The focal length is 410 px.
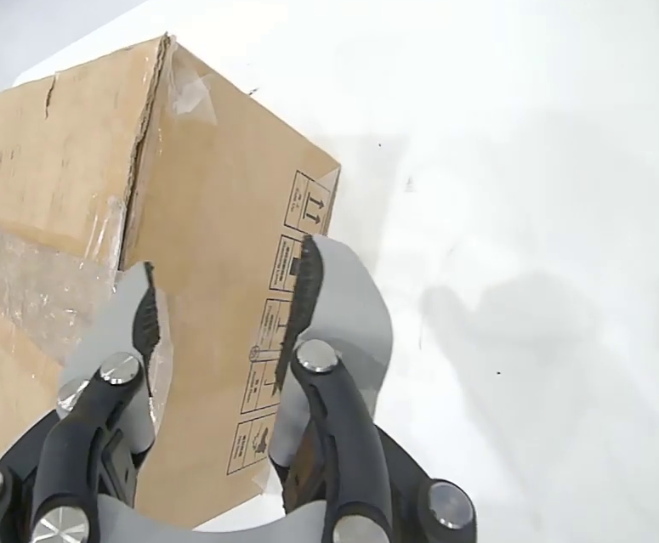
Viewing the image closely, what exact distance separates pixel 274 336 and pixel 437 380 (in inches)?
3.80

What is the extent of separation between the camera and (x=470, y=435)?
23.8 centimetres

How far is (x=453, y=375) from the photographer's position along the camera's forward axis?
0.802ft

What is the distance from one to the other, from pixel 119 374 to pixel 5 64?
3.378 m

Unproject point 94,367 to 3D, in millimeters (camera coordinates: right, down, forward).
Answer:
(-48, 20, 76)

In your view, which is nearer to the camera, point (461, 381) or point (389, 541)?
point (389, 541)

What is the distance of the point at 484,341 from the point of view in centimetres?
23.9

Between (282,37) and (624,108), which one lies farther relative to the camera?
(282,37)

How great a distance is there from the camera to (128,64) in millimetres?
154

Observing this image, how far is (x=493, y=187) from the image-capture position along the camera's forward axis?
244mm

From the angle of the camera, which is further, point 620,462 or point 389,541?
point 620,462

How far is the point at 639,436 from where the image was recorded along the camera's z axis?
206mm

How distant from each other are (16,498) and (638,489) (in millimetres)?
244

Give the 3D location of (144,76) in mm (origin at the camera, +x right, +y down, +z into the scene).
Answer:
(-74, -78, 148)

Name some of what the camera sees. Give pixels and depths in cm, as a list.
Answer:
- box (42, 181): 18.9 cm

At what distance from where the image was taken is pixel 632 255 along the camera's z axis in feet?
0.703

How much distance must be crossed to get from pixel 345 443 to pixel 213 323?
0.142 meters

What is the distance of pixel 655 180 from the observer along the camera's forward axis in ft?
0.698
